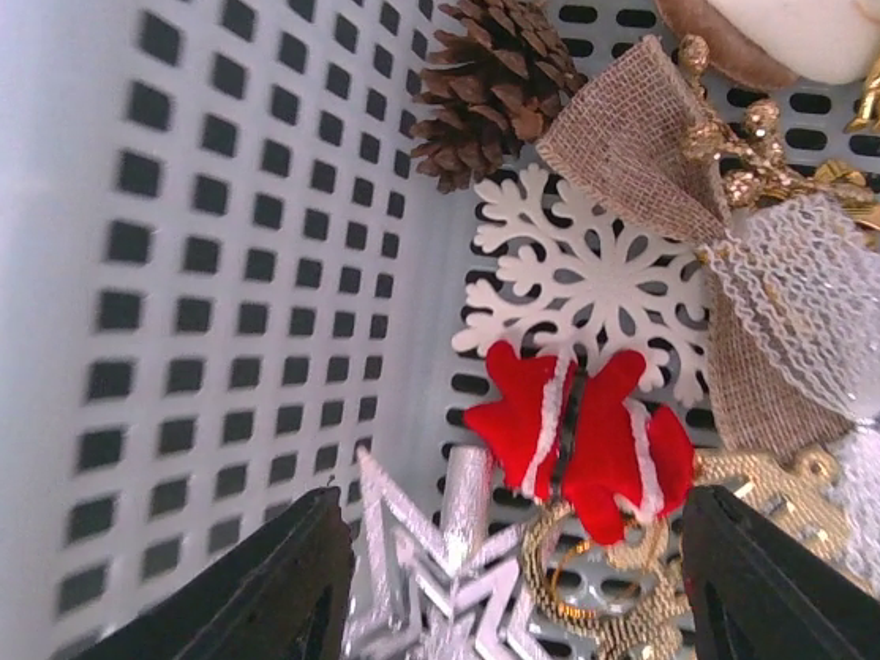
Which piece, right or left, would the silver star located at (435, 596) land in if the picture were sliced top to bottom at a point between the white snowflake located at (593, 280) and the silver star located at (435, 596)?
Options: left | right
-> left
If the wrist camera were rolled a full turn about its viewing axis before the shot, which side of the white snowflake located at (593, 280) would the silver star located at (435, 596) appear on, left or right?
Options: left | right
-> left
